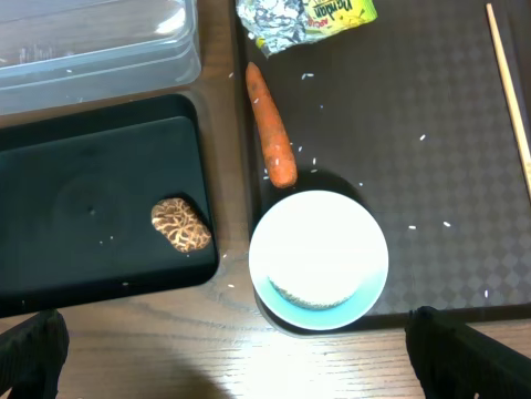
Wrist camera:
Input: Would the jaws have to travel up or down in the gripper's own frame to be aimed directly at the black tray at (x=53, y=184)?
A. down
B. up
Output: A. down
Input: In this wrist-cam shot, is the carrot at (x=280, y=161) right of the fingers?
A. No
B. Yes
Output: B. Yes
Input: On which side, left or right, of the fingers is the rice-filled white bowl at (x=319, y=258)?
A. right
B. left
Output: A. right
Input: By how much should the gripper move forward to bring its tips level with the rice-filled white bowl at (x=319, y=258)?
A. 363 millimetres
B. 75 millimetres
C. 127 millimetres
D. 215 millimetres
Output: D. 215 millimetres
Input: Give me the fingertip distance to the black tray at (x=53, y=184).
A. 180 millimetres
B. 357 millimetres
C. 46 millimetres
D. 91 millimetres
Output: B. 357 millimetres
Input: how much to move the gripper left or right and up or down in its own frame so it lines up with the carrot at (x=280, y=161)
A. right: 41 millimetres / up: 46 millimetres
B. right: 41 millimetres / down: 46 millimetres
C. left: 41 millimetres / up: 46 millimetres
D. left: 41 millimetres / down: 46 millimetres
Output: B. right: 41 millimetres / down: 46 millimetres
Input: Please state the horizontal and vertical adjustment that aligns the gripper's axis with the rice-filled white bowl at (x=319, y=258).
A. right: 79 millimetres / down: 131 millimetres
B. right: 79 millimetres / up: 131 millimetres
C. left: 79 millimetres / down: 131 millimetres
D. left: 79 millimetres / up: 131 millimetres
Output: A. right: 79 millimetres / down: 131 millimetres
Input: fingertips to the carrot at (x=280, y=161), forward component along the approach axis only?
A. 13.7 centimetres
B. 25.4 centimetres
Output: B. 25.4 centimetres
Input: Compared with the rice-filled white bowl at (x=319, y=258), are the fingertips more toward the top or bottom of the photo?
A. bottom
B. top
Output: A. bottom
